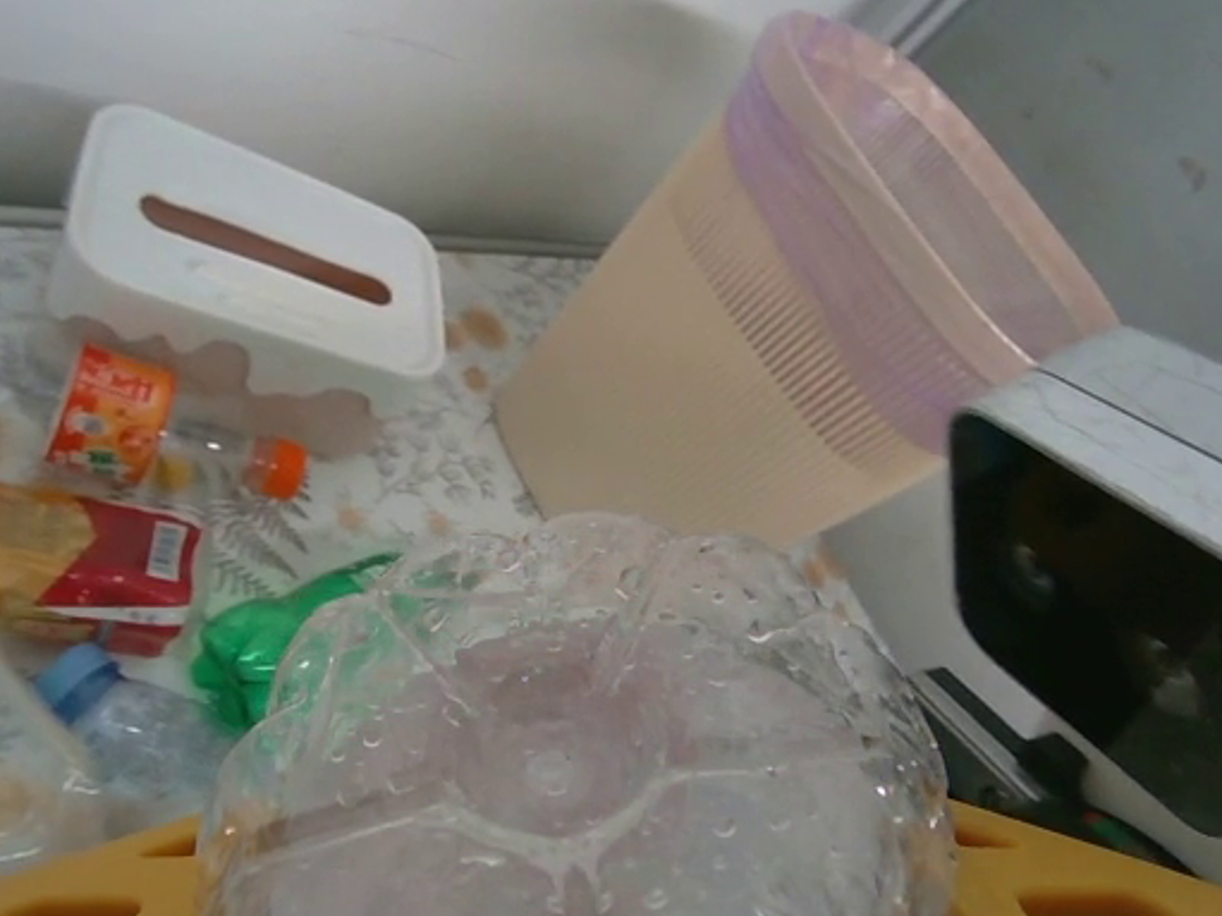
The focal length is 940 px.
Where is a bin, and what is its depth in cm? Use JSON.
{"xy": [711, 398], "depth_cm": 50.9}
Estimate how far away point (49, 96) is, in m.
0.501
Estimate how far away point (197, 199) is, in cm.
46.9
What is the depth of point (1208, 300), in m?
0.677
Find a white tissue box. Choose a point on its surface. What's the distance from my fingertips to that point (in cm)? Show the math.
Where the fingertips would meet: pixel (575, 843), depth ~ 9.3 cm
White tissue box: pixel (245, 266), depth ~ 46.2 cm
Forward = object depth - fingertip depth = 46.2 - 9.3 = 36.9 cm
Right of the fingertips ~ -15.5 cm
Down from the fingertips ~ -14.6 cm
Distance = sqrt(forward**2 + right**2 + down**2) = sqrt(36.9**2 + (-15.5)**2 + (-14.6)**2) = 42.6 cm
